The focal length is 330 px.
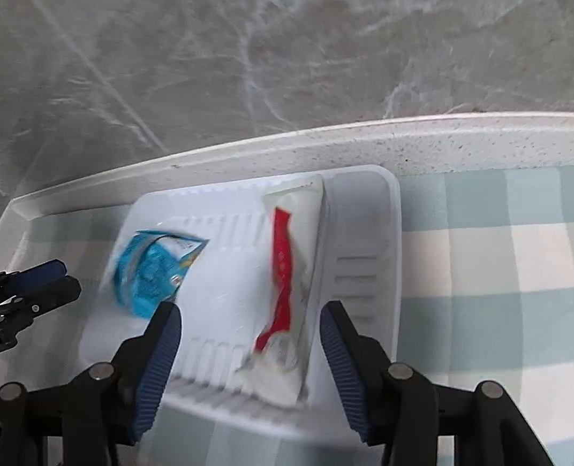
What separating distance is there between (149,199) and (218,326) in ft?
0.544

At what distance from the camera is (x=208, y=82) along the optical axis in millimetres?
223

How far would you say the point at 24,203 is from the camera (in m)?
0.453

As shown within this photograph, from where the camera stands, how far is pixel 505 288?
192mm

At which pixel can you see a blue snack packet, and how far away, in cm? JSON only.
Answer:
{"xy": [152, 269], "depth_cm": 26.3}

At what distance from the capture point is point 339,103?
0.741 feet

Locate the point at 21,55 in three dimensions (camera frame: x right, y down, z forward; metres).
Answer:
(-0.239, -0.164, 0.191)

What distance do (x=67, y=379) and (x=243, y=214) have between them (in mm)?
275

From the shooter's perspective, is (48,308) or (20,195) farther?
(20,195)

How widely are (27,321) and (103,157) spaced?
229 millimetres

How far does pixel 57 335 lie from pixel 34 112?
272 mm

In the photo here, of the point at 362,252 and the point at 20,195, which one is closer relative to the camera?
the point at 362,252

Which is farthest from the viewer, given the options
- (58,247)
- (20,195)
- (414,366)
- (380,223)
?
(20,195)

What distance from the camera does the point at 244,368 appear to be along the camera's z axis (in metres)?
0.191

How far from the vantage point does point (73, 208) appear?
1.389ft

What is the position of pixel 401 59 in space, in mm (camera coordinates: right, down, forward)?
(78, -112, 182)

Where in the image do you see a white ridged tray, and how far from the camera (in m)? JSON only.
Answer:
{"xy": [371, 239], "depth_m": 0.244}

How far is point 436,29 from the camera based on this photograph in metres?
0.157

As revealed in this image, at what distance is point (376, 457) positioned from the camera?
0.168 metres
